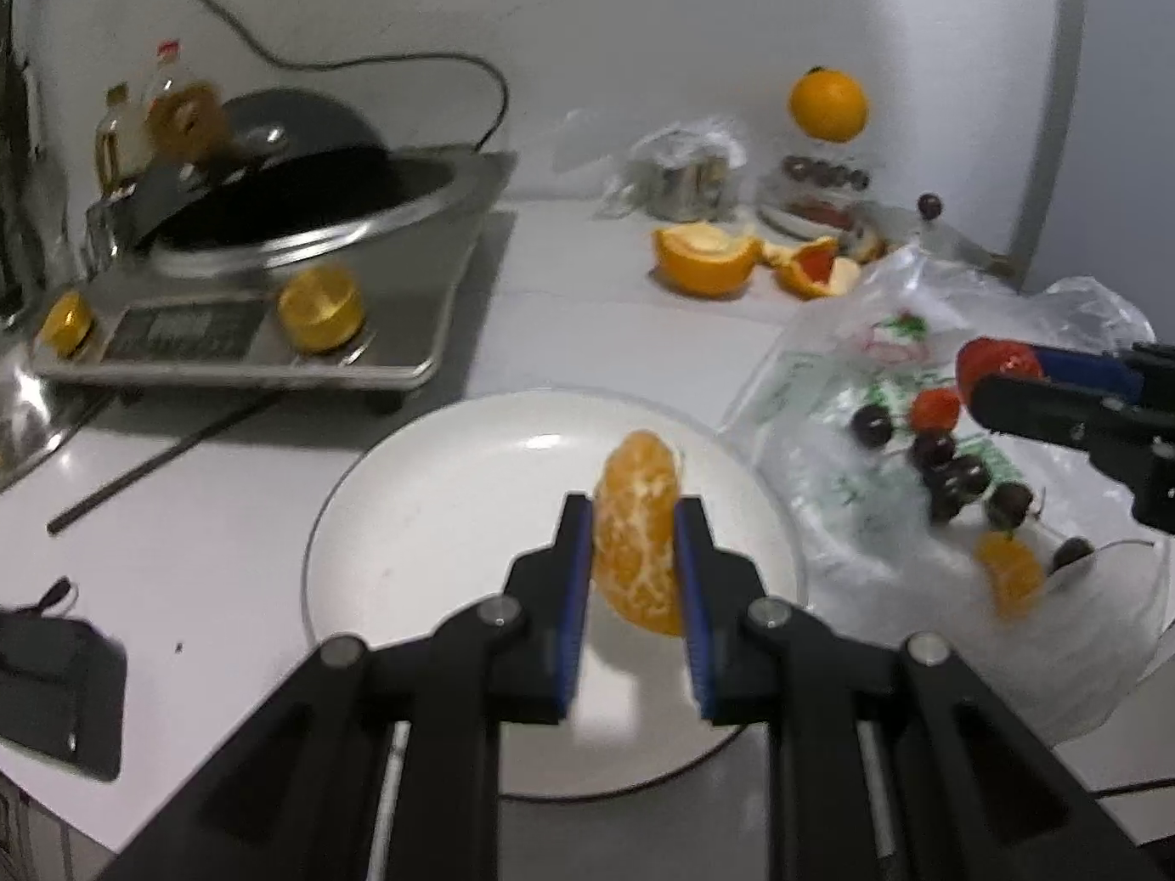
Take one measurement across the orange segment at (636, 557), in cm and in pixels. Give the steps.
Physical span ≈ 4.8 cm
Endpoints: (635, 431), (638, 628)
Span in pixels = √((638 - 635)² + (628 - 431)²) = 197 px
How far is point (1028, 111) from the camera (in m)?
0.66
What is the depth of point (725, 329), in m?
0.39
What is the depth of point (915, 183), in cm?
72.4
